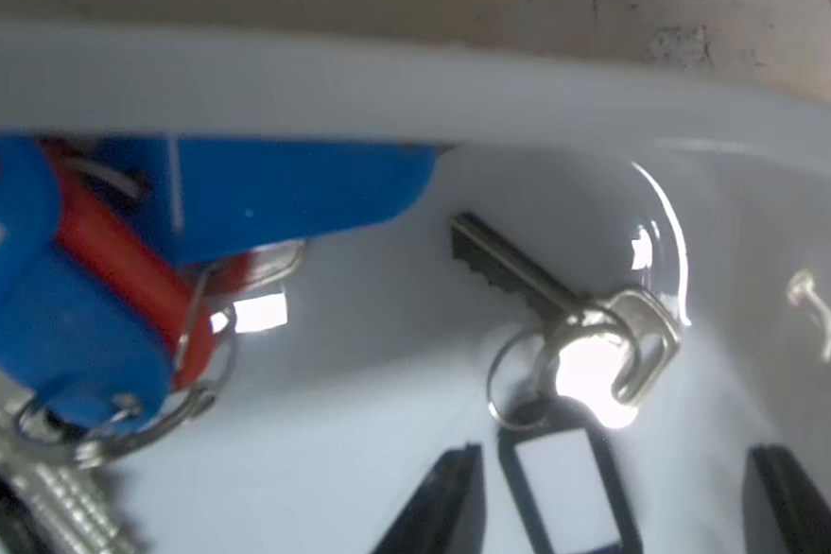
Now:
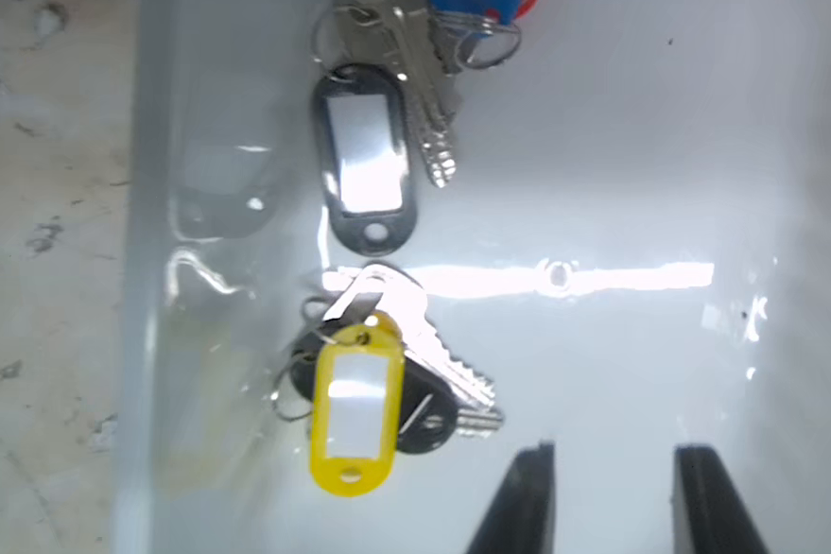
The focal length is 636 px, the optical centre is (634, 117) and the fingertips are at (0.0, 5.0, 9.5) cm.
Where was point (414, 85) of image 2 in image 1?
[36, 487]
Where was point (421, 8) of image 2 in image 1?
[12, 387]
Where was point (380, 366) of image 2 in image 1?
out of view
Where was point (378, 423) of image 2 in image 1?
out of view
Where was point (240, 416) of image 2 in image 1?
out of view
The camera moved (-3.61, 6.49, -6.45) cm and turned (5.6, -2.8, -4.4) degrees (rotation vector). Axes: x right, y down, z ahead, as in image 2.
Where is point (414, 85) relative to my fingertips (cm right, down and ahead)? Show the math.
Match in image 1: (36, 487)
Lens distortion: small
Without the rotation = (36, 487) rotated by (-5.6, 2.8, 4.4) degrees = (30, 508)
Disparity in y = 508 - 85 = 423 px
Pixels from centre = 508 - 117 = 391 px
Depth = (focal length * move down - pixels from centre * move ahead) / disparity = (636 * 6.49 - 391 * (-6.45)) / 423 = (4127.64 - (-2521.95)) / 423 = 6649.59 / 423 = 15.7 cm
Right of the camera = (x - centre x) * depth / focal length = (414 - 634) * 15.7 / 636 = -5.4 cm
Down from the camera = (y - centre y) * depth / focal length = (85 - 117) * 15.7 / 636 = -0.8 cm
Offset = (right, down, depth) - fingertips = (-5.4, -0.8, 15.7) - (0.0, 5.0, 9.5) = (-5.4, -5.8, 6.2) cm
Between the fingers? no
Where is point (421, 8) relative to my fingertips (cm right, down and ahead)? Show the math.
Match in image 1: (12, 387)
Lens distortion: small
Without the rotation = (12, 387) rotated by (-5.6, 2.8, 4.4) degrees = (25, 401)
Disparity in x = 25 - 421 = -396 px
Pixels from centre = 25 - 634 = -609 px
Depth = (focal length * move right - pixels from centre * move ahead) / disparity = (636 * (-3.61) - (-609) * (-6.45)) / (-396) = (-2295.96 - 3928.05) / (-396) = -6224.01 / (-396) = 15.7 cm
Right of the camera: about -5.3 cm
Down from the camera: about -2.5 cm
Offset = (right, down, depth) - fingertips = (-5.3, -2.5, 15.7) - (0.0, 5.0, 9.5) = (-5.3, -7.5, 6.2) cm
Between the fingers? no
